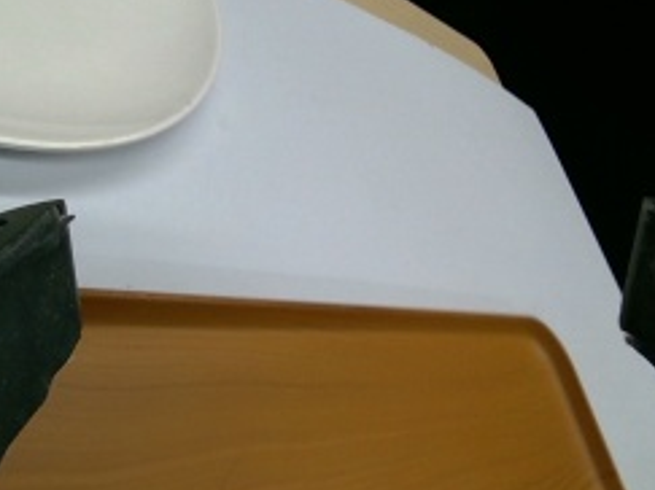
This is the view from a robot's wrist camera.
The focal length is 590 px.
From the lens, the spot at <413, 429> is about 25.5 centimetres away.
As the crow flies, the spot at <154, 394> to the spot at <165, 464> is 2.1 centimetres.
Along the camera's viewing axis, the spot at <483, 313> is 32.2 centimetres out.
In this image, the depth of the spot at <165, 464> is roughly 17.5 centimetres.
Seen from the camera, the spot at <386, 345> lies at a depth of 26.6 centimetres.
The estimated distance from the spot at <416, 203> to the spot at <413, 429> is 14.0 centimetres.
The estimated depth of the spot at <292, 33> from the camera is 33.5 centimetres.
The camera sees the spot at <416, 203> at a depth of 34.7 centimetres.
